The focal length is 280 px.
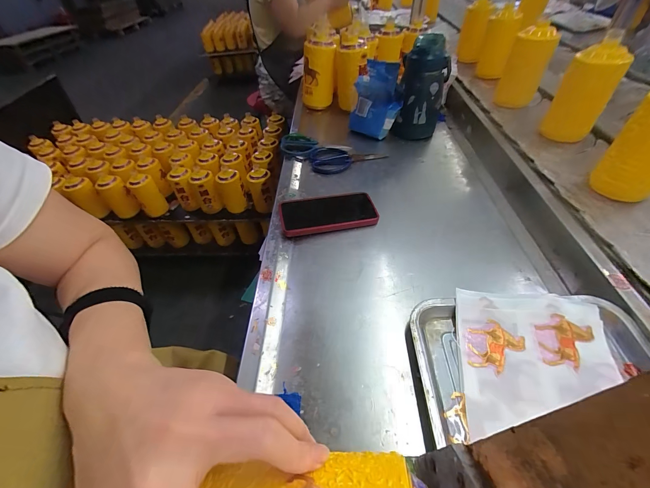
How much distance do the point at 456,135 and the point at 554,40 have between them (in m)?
0.273

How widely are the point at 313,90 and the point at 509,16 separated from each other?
626mm

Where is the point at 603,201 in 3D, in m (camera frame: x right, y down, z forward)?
(0.486, -0.074, 0.491)

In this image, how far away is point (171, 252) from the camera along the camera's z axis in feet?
4.293

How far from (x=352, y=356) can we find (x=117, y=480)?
0.787 feet

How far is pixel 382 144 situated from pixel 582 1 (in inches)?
67.26

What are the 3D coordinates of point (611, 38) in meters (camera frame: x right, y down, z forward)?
(0.542, -0.388, 0.532)

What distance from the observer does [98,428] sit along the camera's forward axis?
16.5cm

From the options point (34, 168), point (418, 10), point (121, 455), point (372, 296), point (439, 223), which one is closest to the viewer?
point (121, 455)

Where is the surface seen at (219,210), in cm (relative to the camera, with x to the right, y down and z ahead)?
(-42.1, -13.5, 112.1)

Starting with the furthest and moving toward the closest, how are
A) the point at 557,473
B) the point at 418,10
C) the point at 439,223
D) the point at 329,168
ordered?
1. the point at 418,10
2. the point at 329,168
3. the point at 439,223
4. the point at 557,473

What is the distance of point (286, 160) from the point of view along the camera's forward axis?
64.4 cm

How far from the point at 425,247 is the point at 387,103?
15.66 inches

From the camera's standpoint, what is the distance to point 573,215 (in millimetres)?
465

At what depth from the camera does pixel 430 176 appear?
60.6cm

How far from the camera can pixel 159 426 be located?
15.2cm

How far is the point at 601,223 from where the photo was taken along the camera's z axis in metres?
0.451

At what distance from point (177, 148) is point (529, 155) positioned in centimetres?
121.8

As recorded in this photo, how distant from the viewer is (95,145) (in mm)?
1273

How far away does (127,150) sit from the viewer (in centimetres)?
122.6

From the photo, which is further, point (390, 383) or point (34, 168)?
point (390, 383)

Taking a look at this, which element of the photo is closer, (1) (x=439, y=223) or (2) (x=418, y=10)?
(1) (x=439, y=223)

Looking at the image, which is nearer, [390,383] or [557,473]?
[557,473]
